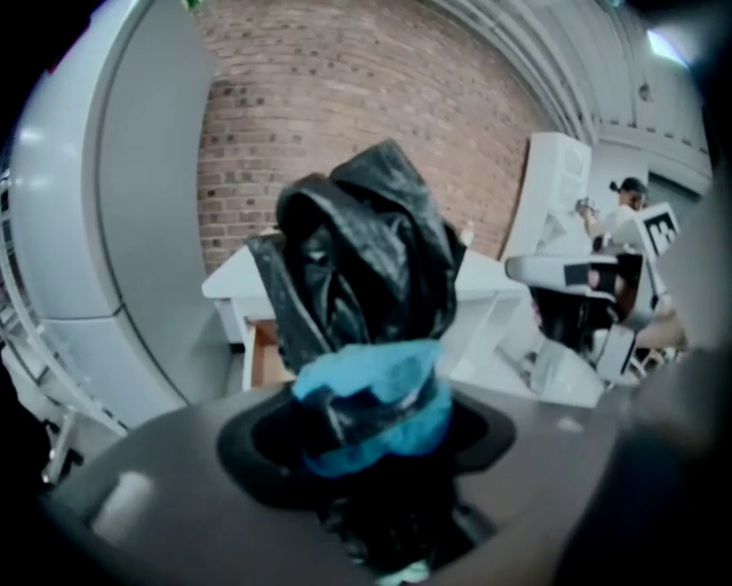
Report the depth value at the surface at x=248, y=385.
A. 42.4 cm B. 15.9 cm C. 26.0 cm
C.
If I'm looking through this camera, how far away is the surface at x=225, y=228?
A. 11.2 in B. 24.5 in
B.
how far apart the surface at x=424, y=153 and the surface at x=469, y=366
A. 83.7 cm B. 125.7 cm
B.
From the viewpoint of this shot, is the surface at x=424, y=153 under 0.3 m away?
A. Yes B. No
B.
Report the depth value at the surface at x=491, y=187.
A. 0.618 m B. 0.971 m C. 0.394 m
B.
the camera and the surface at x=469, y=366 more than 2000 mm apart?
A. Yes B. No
B.
